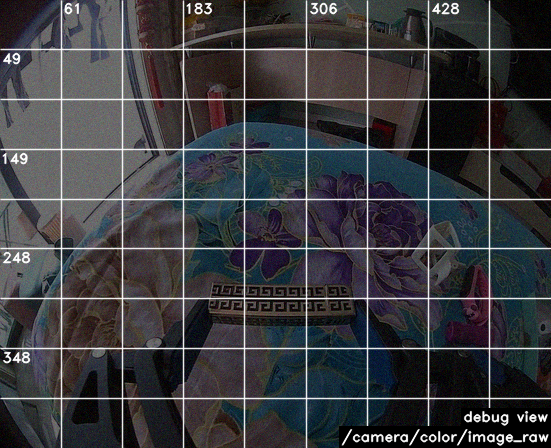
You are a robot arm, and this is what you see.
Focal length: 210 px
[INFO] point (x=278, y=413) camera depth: 11cm
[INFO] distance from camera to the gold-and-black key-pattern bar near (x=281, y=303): 11cm
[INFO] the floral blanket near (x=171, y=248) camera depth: 18cm
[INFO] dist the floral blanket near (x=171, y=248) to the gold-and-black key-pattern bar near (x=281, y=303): 13cm
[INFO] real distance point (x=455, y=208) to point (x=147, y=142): 161cm
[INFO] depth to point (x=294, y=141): 32cm
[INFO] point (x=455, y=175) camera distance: 86cm
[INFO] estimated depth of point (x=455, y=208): 22cm
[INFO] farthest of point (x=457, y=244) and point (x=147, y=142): Point (x=147, y=142)
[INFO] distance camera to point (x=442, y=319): 14cm
